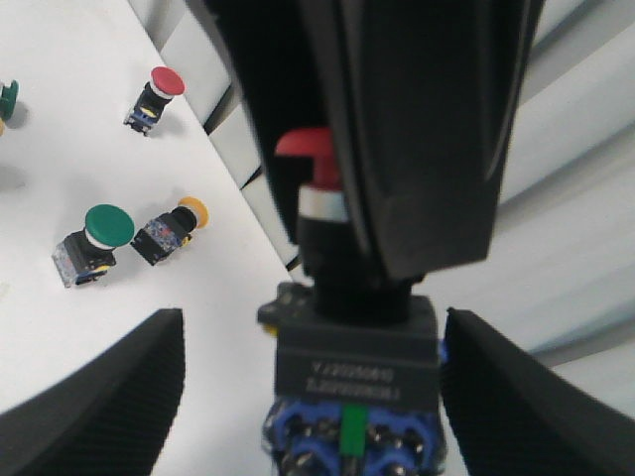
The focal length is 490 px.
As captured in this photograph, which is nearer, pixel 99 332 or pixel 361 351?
pixel 361 351

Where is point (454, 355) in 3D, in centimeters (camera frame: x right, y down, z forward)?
(3.1, 2.8, 10.7)

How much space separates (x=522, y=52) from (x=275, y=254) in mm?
561

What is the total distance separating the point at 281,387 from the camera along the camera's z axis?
0.10 meters

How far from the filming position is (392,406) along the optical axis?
0.10 metres

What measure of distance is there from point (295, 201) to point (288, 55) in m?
0.03

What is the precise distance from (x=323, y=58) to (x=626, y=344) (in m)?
0.44

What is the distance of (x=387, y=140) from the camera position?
0.245 ft

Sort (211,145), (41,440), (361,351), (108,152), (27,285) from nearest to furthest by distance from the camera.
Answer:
(41,440) < (361,351) < (27,285) < (108,152) < (211,145)

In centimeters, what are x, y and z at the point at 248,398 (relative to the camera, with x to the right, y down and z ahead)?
(-6.5, 17.0, 48.6)

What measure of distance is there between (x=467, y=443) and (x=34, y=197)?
45.0 cm

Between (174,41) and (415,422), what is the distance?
0.67 meters

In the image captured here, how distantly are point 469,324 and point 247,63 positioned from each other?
0.07 meters

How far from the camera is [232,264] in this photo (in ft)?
1.86

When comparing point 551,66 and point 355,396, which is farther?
point 551,66

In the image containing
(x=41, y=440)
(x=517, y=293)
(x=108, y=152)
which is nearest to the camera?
(x=41, y=440)

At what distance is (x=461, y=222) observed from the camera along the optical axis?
0.08 m

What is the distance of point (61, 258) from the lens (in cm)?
41.6

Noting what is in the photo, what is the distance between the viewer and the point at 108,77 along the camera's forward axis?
0.59 m

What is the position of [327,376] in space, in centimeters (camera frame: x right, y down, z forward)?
(0.3, 3.0, 9.9)

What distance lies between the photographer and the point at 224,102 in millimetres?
652

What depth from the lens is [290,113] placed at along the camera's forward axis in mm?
113

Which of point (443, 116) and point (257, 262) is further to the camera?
point (257, 262)
